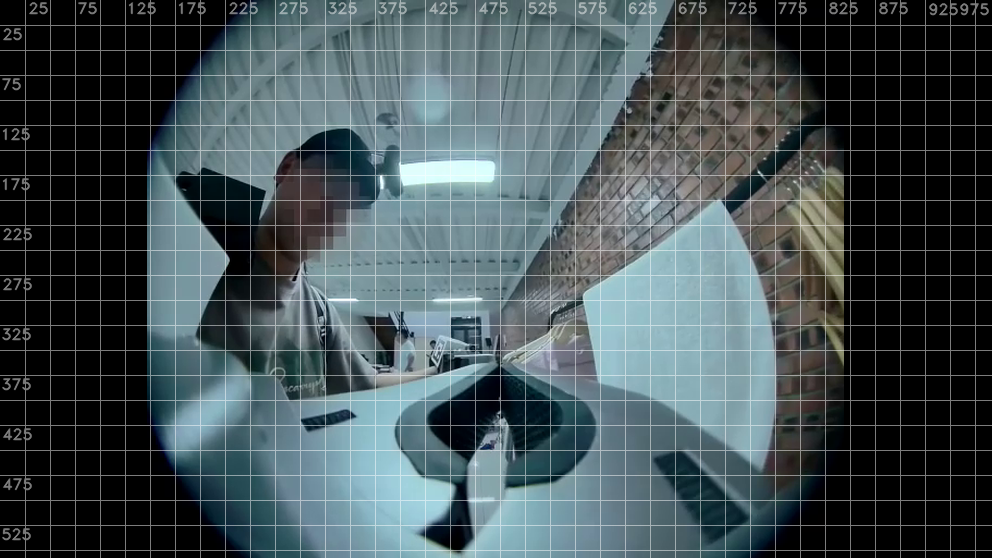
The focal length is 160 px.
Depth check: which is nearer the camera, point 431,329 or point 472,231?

point 472,231

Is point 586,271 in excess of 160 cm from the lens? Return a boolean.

false

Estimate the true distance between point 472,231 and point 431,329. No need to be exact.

about 450 cm

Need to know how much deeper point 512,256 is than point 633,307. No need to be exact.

about 263 cm

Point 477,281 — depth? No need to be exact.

about 382 cm

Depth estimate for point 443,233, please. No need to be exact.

about 220 cm

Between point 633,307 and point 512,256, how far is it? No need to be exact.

about 267 cm

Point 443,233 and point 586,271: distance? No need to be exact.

about 188 cm

